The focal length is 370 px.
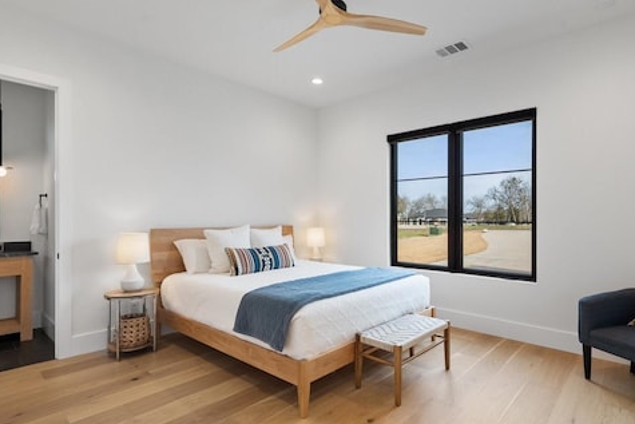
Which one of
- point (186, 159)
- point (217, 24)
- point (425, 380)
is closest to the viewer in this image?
point (425, 380)

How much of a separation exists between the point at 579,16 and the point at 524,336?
2917 mm

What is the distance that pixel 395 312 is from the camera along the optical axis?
3.07 meters

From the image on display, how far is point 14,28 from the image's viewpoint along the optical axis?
3.18 meters

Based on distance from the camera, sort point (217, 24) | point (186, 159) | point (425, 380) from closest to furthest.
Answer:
point (425, 380), point (217, 24), point (186, 159)

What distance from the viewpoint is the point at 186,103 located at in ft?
13.9

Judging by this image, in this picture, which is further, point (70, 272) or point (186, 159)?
point (186, 159)

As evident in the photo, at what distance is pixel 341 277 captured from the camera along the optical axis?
11.1 ft

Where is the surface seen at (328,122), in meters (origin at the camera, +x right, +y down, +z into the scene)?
(0.18, -1.34, 5.55)

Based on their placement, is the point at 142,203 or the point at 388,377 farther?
the point at 142,203

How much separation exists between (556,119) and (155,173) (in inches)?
158

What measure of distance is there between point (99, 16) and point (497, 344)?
467 centimetres

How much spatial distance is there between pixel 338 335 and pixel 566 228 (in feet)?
7.84

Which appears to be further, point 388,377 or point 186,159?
point 186,159

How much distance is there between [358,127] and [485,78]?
177 cm

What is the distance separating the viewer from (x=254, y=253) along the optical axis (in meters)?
3.90

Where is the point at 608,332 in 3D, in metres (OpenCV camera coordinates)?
(2.10, 0.87, 2.52)

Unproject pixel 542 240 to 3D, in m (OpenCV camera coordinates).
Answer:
(2.18, 0.27, 3.44)

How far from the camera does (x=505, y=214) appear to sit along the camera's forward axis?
380 cm

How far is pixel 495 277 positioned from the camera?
12.4 feet

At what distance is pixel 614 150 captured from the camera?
3032 mm

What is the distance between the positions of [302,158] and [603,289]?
12.9 ft

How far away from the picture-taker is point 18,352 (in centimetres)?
354
